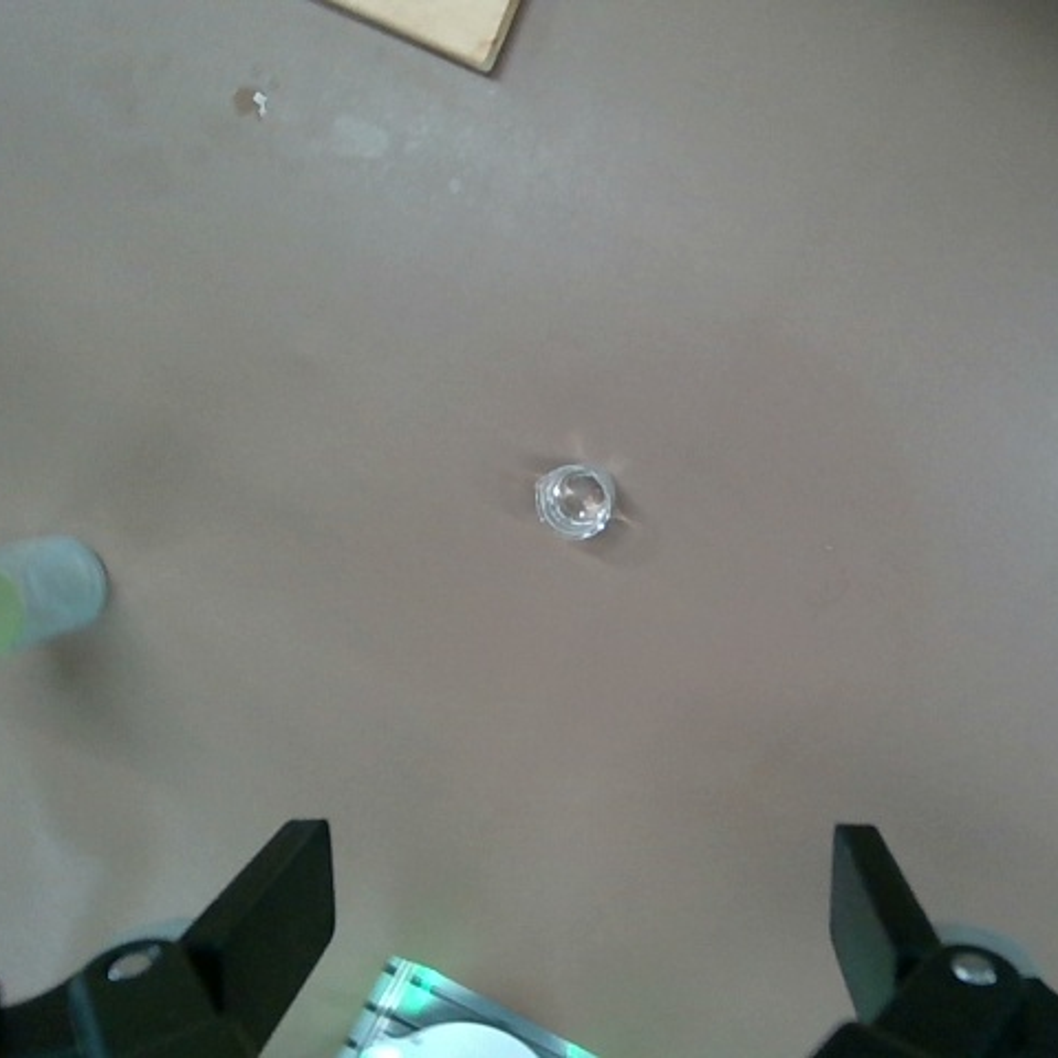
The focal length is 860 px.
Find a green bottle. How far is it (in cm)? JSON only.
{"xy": [27, 594], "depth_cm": 57.5}
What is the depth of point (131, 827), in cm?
68.2
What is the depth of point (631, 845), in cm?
65.5
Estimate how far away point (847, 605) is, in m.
0.614
